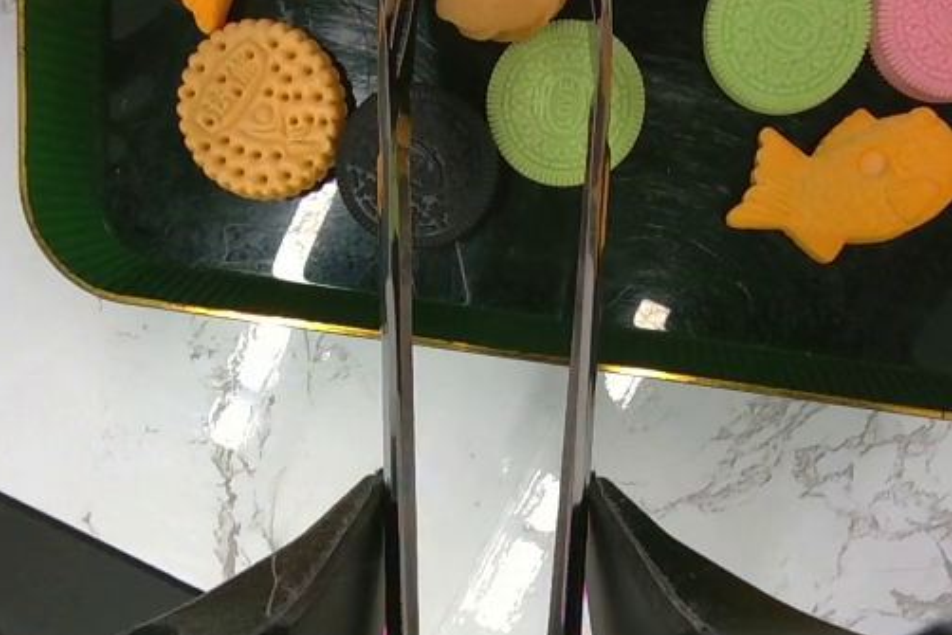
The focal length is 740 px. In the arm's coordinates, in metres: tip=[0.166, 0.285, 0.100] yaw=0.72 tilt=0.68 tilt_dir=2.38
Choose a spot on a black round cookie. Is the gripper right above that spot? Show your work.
Black round cookie: at (454, 158)
Going straight down, the gripper lands at: (507, 404)
Error right in the image ≈ -0.014 m
Error up in the image ≈ 0.073 m
Image right, in the arm's axes = (cos(yaw), sin(yaw)) = (cos(0.72), sin(0.72)) = (0.752, 0.659)
Image up, in the arm's axes = (-sin(yaw), cos(yaw)) = (-0.659, 0.752)
Move = error right × image right + error up × image up = -0.014 × (0.752, 0.659) + 0.073 × (-0.659, 0.752) = (-0.059, 0.046) m
Goal = tip + move = (0.166, 0.285) + (-0.059, 0.046) = (0.107, 0.331) m
Distance to move = √((-0.059)² + 0.046²) = 0.075 m
Lined up (within 0.02 m)? 0.075 ≥ 0.02, so no
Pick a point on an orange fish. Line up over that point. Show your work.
Orange fish: at (880, 177)
Going straight down, the gripper lands at: (507, 404)
Error right in the image ≈ 0.101 m
Error up in the image ≈ 0.067 m
Image right, in the arm's axes = (cos(yaw), sin(yaw)) = (cos(0.72), sin(0.72)) = (0.752, 0.659)
Image up, in the arm's axes = (-sin(yaw), cos(yaw)) = (-0.659, 0.752)
Move = error right × image right + error up × image up = 0.101 × (0.752, 0.659) + 0.067 × (-0.659, 0.752) = (0.032, 0.117) m
Goal = tip + move = (0.166, 0.285) + (0.032, 0.117) = (0.198, 0.402) m
Distance to move = √(0.032² + 0.117²) = 0.121 m
Lined up already (within 0.02 m)? 0.121 ≥ 0.02, so no
